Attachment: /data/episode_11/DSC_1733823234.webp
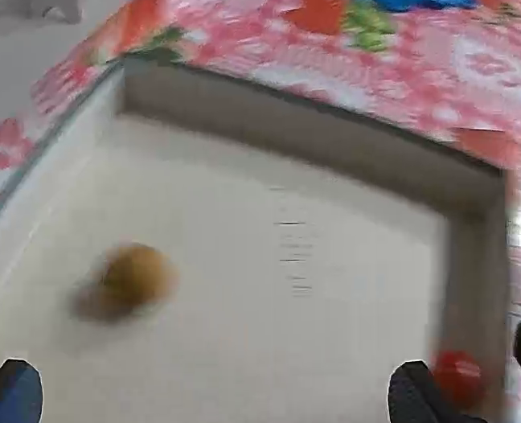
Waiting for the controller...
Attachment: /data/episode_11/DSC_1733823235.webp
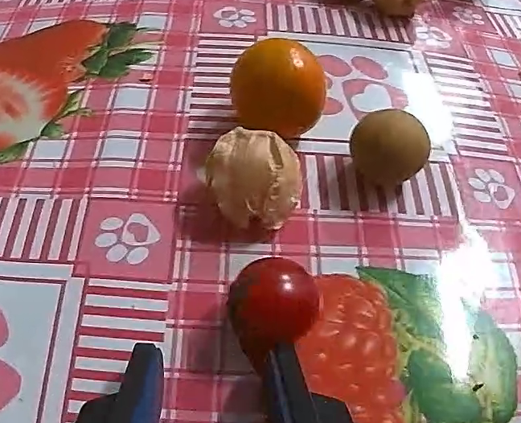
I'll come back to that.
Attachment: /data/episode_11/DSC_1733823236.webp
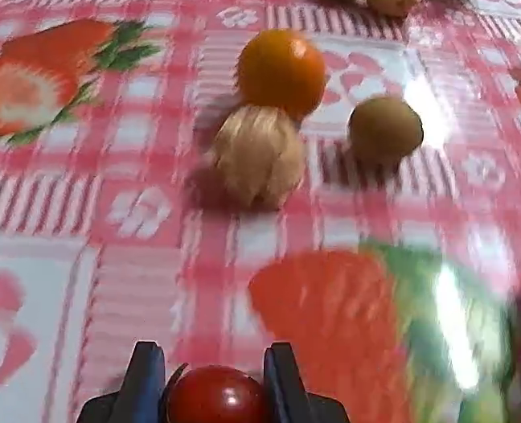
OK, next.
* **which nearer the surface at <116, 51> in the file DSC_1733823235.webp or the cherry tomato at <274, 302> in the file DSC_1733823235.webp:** the cherry tomato at <274, 302> in the file DSC_1733823235.webp
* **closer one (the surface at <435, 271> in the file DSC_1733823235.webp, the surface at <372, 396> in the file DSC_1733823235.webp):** the surface at <372, 396> in the file DSC_1733823235.webp
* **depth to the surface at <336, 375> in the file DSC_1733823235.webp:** 0.13 m
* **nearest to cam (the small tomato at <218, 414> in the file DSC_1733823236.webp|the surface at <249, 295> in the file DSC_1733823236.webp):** the small tomato at <218, 414> in the file DSC_1733823236.webp
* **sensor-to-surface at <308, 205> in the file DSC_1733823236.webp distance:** 0.17 m
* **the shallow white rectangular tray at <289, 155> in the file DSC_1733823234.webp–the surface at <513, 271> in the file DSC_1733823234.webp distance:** 0.13 m
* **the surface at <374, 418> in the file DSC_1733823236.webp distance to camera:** 0.12 m
